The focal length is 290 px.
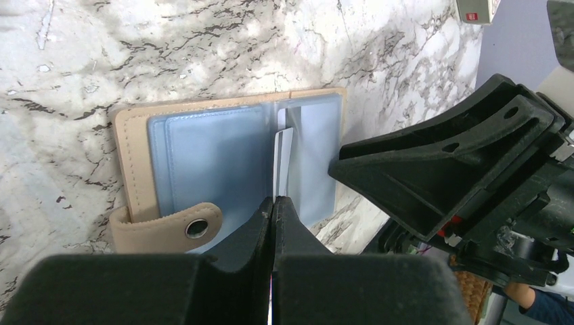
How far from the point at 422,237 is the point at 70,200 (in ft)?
0.646

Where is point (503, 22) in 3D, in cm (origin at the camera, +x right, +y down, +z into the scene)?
(34.7, -23.4, 47.2)

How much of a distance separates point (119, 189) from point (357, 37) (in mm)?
192

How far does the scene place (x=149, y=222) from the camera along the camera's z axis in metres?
0.121

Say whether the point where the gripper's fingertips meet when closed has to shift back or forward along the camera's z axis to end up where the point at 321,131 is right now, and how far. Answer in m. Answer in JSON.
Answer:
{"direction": "forward", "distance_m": 0.054}

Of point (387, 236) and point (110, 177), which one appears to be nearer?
point (110, 177)

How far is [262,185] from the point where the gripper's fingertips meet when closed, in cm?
3.0

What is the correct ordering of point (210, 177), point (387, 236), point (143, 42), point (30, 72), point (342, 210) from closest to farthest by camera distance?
1. point (30, 72)
2. point (143, 42)
3. point (210, 177)
4. point (342, 210)
5. point (387, 236)

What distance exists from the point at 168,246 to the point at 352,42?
0.186m

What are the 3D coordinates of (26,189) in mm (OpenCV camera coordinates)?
(-92, 8, 101)

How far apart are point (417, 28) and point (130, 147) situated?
0.291m

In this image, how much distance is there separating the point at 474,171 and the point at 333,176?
0.292ft

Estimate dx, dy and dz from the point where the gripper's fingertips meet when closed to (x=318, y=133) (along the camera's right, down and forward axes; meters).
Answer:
(0.027, -0.041, 0.053)

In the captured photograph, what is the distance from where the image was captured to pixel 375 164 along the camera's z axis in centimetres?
19.7

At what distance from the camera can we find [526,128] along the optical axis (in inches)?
5.77

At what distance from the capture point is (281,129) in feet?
0.578

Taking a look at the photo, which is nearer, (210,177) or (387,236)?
(210,177)

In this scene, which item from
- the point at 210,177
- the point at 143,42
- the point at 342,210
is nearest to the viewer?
the point at 143,42

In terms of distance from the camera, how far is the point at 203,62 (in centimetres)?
13.8

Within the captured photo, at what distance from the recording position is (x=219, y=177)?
15.2cm

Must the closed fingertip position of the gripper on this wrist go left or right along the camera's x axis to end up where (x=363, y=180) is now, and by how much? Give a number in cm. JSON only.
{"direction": "right", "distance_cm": 5.9}

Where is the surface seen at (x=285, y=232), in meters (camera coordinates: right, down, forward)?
(-0.001, 0.021, 0.094)

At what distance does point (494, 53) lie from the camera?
49.9cm

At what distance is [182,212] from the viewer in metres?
0.128

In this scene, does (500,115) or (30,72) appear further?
(500,115)

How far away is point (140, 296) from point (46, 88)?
0.103 meters

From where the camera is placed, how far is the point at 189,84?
0.135m
